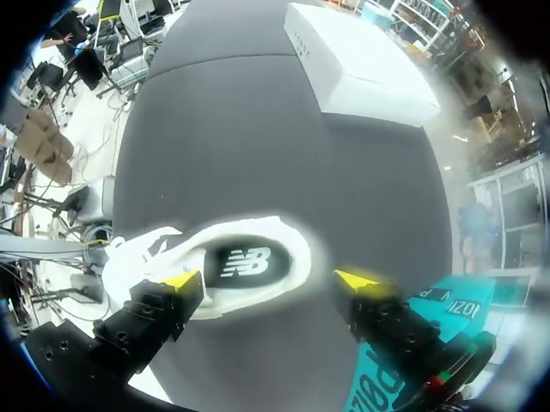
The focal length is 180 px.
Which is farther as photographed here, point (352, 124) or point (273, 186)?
point (352, 124)

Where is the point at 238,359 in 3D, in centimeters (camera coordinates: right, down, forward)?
(-4.8, 23.8, 20.9)

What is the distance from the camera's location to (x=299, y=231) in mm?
247

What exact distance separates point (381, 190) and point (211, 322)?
1.123 ft

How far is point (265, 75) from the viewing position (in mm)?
290

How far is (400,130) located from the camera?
0.967 ft

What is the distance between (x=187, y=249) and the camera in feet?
0.470

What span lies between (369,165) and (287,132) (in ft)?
0.498

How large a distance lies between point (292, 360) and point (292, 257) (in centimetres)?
22.1

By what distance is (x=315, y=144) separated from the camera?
0.886 ft

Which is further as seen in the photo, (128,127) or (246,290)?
(128,127)

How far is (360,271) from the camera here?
0.799 feet

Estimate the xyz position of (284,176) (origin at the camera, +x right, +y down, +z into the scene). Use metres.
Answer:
(0.021, -0.045, 0.258)

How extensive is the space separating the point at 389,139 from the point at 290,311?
0.360m

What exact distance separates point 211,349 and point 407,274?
0.362 meters

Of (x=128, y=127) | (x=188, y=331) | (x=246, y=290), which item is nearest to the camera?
(x=246, y=290)

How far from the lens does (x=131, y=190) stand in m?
0.238

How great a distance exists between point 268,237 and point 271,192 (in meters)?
0.105

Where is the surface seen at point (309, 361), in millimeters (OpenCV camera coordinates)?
(67, 254, 214)

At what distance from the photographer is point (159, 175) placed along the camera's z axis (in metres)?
0.246

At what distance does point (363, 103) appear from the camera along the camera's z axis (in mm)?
250

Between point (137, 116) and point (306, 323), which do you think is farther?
point (137, 116)

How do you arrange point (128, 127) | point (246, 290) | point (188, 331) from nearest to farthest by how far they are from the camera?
point (246, 290) < point (188, 331) < point (128, 127)
